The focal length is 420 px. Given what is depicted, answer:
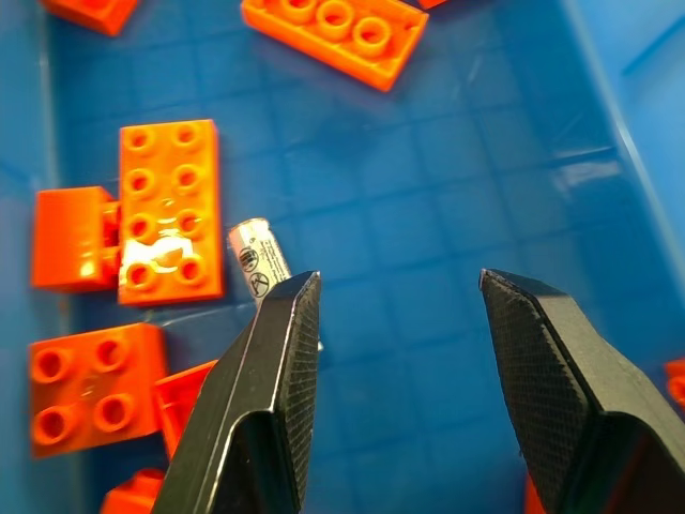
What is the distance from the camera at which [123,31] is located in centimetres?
16.3

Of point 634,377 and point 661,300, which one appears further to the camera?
point 661,300

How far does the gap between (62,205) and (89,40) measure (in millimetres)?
75

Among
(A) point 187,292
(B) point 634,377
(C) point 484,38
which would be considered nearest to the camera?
(B) point 634,377

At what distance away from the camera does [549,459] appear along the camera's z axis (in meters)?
0.070

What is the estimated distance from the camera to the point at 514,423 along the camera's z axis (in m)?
0.089

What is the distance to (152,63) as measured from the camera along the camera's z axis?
160mm

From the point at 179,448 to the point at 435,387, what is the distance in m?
0.093

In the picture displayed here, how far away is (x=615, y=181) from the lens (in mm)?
154

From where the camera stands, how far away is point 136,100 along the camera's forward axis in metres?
0.156

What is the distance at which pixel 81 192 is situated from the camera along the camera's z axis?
0.429 ft

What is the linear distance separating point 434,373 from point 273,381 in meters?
0.084

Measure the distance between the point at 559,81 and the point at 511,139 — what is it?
33mm

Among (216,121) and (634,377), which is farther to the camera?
(216,121)

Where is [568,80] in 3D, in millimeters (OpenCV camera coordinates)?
(91, -69, 164)

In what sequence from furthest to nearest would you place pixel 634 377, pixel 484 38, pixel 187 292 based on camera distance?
pixel 484 38, pixel 187 292, pixel 634 377

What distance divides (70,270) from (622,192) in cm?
18.8

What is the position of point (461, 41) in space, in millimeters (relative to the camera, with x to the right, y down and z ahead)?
(50, -86, 168)

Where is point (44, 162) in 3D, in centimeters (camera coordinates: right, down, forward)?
(-10.0, -3.2, 14.3)

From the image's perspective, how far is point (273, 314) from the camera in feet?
0.252

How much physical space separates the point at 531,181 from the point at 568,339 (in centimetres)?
10.1

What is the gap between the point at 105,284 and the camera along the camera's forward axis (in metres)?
0.130
